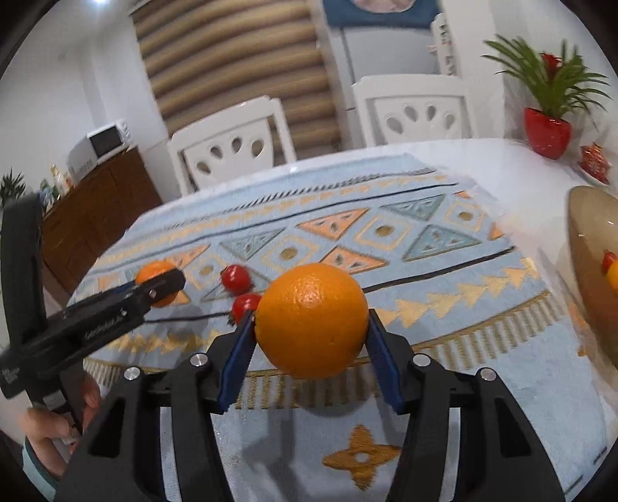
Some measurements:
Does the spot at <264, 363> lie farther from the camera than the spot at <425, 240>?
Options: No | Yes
No
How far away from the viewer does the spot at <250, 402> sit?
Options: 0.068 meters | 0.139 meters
0.139 meters
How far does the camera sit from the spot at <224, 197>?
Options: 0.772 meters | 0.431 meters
0.431 meters
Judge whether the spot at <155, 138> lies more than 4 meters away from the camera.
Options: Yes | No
No
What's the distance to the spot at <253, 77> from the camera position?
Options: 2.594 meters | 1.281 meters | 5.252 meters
1.281 meters
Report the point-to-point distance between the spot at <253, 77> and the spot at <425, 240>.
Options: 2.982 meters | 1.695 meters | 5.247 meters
1.695 meters
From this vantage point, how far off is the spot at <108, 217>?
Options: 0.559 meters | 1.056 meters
1.056 meters
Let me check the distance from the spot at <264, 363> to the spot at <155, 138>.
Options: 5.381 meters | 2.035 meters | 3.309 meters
2.035 meters
